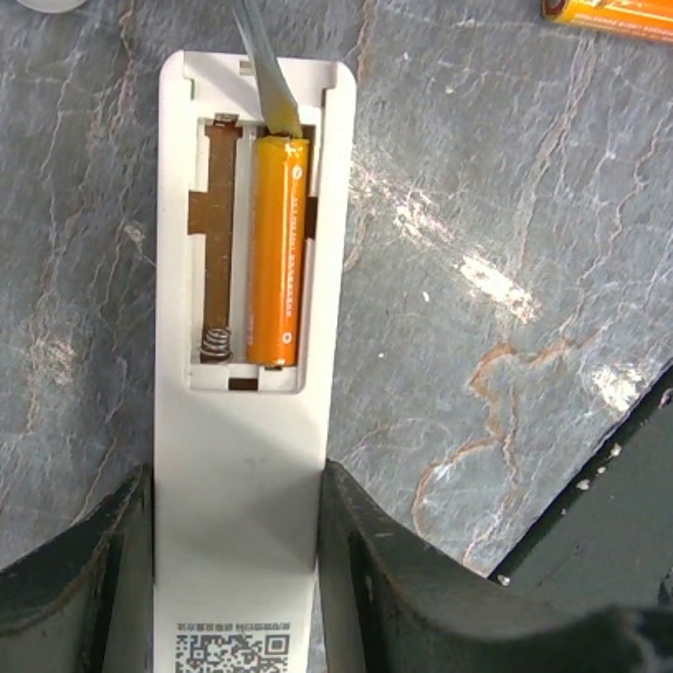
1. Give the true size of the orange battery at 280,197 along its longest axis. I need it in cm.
Roughly 4.1 cm.
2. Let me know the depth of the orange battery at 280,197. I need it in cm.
It's roughly 11.6 cm from the lens.
